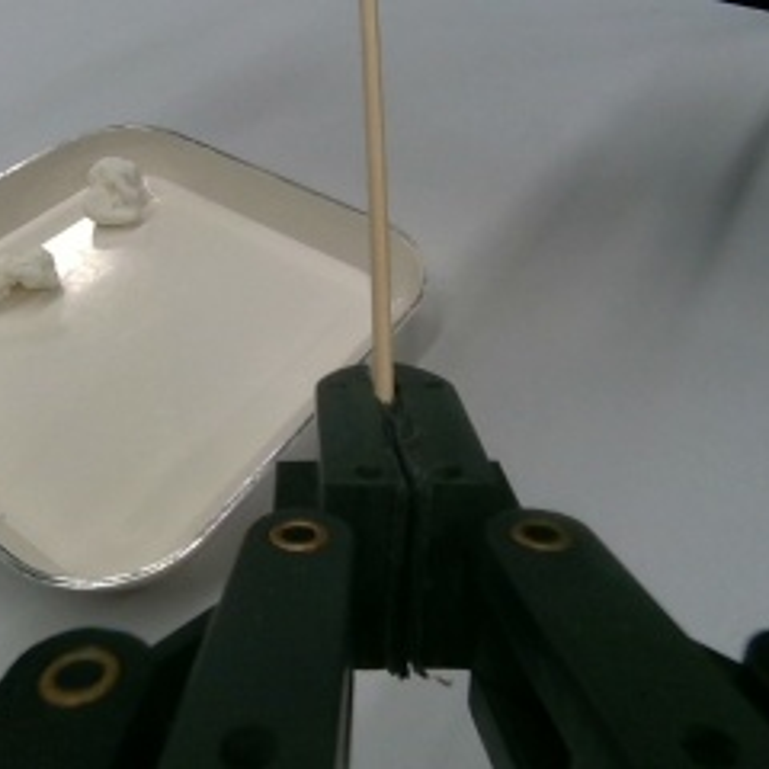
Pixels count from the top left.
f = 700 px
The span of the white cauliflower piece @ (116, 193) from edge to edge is 2.2 cm.
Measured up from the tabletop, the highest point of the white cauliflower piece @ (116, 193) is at 1.6 cm.
